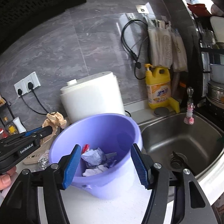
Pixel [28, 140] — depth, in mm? 105 mm
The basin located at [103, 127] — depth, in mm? 288 mm
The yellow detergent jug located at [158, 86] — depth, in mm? 480 mm
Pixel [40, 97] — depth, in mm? 471 mm
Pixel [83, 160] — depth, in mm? 274 mm
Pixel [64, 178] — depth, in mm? 62 mm
